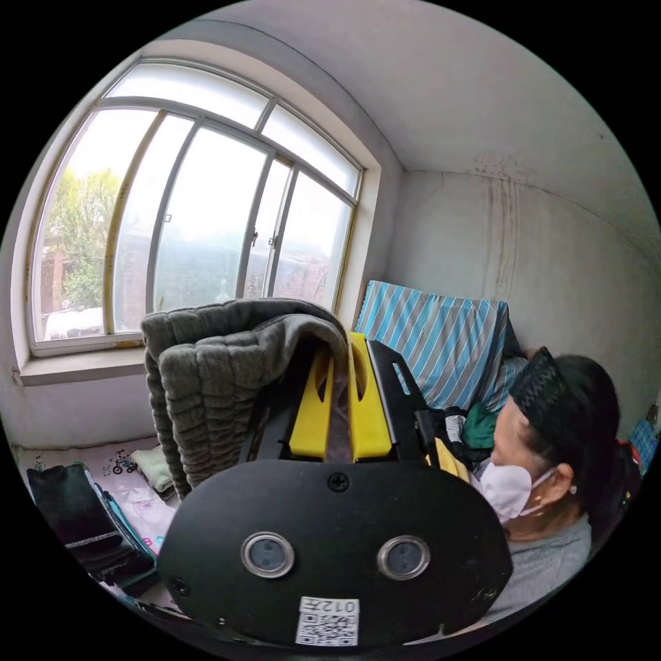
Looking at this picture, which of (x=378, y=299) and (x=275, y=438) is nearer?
(x=275, y=438)

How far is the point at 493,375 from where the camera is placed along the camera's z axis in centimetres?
132.2

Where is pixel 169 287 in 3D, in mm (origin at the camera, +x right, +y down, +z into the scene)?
(-1085, -316, 984)

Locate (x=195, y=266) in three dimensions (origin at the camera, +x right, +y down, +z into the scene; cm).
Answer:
(-94.9, -46.9, 108.4)

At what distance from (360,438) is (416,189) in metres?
3.207

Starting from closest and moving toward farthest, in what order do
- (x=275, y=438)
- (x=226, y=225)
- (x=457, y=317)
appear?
(x=275, y=438) < (x=226, y=225) < (x=457, y=317)

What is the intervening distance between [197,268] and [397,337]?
5.818 feet

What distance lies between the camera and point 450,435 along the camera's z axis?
1225 millimetres

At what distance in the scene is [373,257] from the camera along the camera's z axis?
219.2 centimetres

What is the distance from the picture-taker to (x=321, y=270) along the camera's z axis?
2.028 metres

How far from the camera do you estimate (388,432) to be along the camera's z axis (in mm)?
68

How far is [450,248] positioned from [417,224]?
562mm

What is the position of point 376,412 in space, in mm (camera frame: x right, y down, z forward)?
(18, 32, 75)

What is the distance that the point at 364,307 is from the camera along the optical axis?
205.4 cm

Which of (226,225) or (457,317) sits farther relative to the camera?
(457,317)

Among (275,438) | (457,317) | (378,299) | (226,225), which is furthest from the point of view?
(378,299)

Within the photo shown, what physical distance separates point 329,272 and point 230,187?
4.399 ft

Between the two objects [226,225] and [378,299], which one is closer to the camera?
[226,225]

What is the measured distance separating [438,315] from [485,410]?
0.960 m

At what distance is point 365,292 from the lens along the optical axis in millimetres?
2186

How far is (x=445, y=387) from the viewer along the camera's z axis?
1499 millimetres

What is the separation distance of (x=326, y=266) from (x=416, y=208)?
5.164 ft

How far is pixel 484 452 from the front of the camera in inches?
41.74
